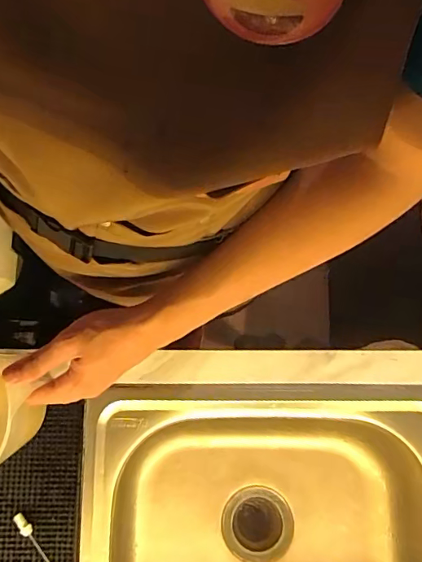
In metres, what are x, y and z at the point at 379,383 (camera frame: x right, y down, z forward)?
(0.225, 0.140, 0.648)

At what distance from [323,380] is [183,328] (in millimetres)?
312

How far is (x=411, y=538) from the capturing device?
0.669 metres

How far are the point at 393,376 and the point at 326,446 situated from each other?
0.179 metres

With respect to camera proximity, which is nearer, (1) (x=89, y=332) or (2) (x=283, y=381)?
(1) (x=89, y=332)

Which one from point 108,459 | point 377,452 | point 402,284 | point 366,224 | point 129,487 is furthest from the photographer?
point 402,284

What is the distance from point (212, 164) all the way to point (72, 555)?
1.717ft

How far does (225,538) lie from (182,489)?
9.6 cm

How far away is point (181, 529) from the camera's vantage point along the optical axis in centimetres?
68.0

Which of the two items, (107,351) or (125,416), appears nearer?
(107,351)

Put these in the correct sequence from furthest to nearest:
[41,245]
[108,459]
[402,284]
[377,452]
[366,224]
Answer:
[402,284] > [377,452] > [108,459] > [41,245] > [366,224]

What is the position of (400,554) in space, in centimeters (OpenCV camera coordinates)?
(26.3, 38.4, 67.0)

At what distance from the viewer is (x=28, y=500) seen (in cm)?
56.8

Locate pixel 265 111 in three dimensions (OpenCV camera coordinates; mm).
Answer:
(25, -82, 228)

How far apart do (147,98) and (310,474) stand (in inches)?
26.26

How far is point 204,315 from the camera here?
403 mm

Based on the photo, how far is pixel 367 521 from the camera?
706 millimetres

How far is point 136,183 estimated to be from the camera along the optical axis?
280 millimetres

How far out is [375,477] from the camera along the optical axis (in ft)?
2.366

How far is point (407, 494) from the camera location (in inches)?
27.24

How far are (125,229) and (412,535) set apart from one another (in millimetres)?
620

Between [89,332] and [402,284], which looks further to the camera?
[402,284]

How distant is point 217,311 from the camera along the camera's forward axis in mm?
401
